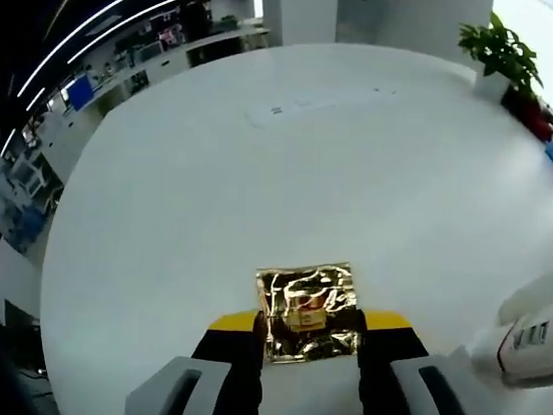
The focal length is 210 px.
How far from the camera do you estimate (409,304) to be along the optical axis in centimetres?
11.4

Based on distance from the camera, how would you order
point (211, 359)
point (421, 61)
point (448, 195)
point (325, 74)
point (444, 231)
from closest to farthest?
point (211, 359) < point (444, 231) < point (448, 195) < point (325, 74) < point (421, 61)

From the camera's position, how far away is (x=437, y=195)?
165 millimetres

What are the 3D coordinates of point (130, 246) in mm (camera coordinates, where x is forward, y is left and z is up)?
(173, 147, -35)

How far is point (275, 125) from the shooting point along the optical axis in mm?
256

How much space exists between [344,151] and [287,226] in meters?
0.108

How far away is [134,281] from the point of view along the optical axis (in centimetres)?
15.0

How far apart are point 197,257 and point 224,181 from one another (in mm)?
79

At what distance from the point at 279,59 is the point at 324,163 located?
477mm

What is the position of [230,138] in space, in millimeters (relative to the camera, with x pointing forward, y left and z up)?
(250, 58, 85)

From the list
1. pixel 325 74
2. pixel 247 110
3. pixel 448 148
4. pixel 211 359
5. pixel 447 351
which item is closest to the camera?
pixel 211 359

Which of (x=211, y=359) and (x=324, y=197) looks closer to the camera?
(x=211, y=359)

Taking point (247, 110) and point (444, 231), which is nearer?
point (444, 231)

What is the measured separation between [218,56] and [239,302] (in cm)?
278.8

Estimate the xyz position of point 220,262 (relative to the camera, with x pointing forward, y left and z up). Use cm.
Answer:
(15.4, 4.3, -4.0)

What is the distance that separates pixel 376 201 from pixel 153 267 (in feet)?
0.661

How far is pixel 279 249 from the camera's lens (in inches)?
6.08

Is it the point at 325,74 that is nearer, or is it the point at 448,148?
the point at 448,148

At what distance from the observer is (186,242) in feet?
0.551

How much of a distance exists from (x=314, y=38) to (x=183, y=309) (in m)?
2.699

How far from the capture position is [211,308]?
13.2cm

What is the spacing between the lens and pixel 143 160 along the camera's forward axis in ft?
0.849

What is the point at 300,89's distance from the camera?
0.327m
